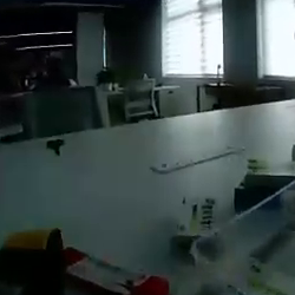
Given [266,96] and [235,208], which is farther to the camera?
[266,96]

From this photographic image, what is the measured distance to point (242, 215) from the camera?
266 mm

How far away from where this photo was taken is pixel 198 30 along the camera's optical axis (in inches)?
154.26

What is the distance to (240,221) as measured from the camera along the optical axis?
26.4 centimetres

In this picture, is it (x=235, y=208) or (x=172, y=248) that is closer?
(x=172, y=248)

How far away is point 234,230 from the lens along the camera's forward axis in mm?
263

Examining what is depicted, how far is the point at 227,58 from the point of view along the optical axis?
335.0 cm

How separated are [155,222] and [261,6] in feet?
10.822

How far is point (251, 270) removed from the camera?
0.741ft

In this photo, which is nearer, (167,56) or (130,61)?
(167,56)

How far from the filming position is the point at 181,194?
0.490 metres

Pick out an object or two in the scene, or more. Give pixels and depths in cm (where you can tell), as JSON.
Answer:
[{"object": "clear storage tray", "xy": [290, 271]}, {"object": "red-ended box", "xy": [119, 280], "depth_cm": 25.3}]

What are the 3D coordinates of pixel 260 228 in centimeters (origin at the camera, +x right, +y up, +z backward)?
(14.2, -11.1, -29.6)

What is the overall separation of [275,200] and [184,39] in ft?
14.912

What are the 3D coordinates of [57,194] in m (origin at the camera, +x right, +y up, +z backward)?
(-0.203, -0.104, -0.524)

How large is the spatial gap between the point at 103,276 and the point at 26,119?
128.0 centimetres

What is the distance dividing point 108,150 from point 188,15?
4.169 metres

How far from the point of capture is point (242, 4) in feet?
9.329
